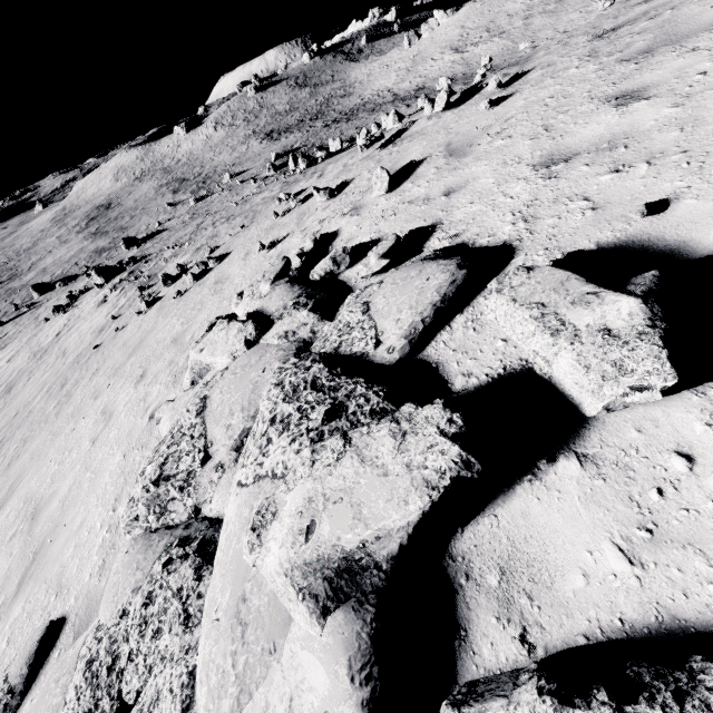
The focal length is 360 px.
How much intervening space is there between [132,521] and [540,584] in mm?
4194

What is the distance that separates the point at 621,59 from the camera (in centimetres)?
468

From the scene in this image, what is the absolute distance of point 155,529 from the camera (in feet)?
12.8

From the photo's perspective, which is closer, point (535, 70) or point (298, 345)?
point (298, 345)

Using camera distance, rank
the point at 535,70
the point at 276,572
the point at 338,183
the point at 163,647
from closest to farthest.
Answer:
1. the point at 276,572
2. the point at 163,647
3. the point at 535,70
4. the point at 338,183

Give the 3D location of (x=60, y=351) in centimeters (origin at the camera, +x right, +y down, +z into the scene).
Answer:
(-1337, -23, 1611)

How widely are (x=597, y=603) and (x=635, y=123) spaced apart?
14.3 feet

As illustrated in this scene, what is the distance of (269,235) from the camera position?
976 cm

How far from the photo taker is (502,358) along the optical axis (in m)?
2.69

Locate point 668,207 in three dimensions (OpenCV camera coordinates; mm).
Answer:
(2344, -1115, 2674)

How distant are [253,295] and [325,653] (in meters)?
5.17

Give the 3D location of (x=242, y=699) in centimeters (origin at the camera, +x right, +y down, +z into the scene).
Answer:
(-64, 193, 201)

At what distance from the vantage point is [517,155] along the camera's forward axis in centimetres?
459

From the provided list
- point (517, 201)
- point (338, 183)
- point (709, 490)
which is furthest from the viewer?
point (338, 183)

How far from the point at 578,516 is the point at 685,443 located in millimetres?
615

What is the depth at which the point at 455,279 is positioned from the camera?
3.26 meters

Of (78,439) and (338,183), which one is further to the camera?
(338,183)

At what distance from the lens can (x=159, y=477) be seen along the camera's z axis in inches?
158

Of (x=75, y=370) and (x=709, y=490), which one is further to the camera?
(x=75, y=370)

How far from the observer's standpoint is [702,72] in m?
3.51

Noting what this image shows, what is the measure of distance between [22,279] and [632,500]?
70573 millimetres

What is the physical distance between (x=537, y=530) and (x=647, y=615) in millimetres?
495

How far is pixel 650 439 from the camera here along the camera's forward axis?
71.9 inches
